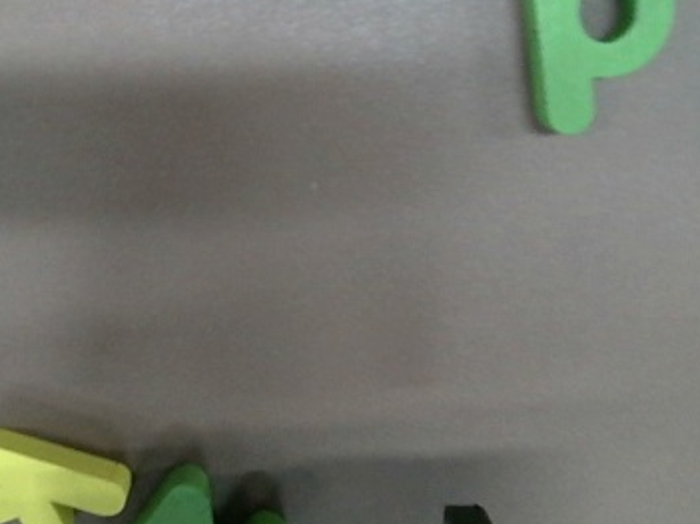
What's the z-distance of the point at 148,86 from the camera (m)? Tell me briefly.
=> 0.136 metres or so.
In this picture, how far from the camera is the point at 449,160 (m)? Answer in a sentence.
=> I'd say 0.145 metres.
What depth does the camera see the point at 312,371 at (m)? Answer in a sentence.
=> That's 0.154 metres.
Give the depth of the point at 80,503 relative to the camera. Answer in m. Answer in a sentence.
=> It's about 0.148 metres away.
How far does the point at 427,319 lie from the point of view of this shot (m)? Answer in a sentence.
=> I'd estimate 0.154 metres.
What's the z-distance of the point at 505,369 from the camera (m)? Answer in a sentence.
=> I'd estimate 0.158 metres.
Quick one: depth of the point at 469,220 (m)? Answer in a sentence.
=> The point at 469,220 sits about 0.149 metres away.
